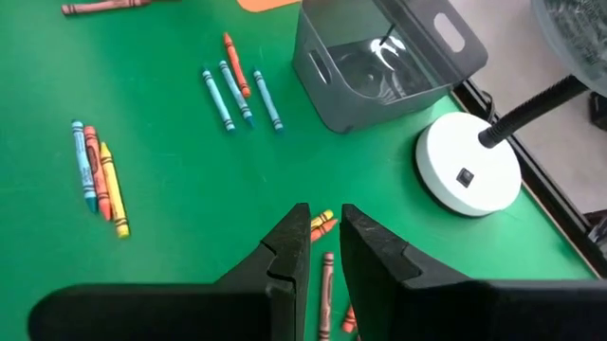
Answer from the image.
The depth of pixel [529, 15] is 87.0 in.
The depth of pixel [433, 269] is 2.5 in.
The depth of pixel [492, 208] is 12.9 in.
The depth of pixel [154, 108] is 12.4 in.
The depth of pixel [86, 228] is 10.1 in.
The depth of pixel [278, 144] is 13.1 in.
